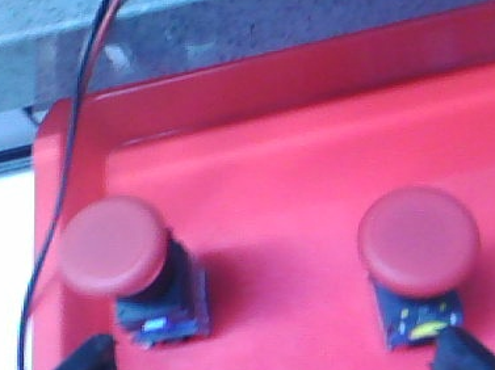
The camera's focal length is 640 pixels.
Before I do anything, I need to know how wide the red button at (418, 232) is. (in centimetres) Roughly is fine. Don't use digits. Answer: Four centimetres
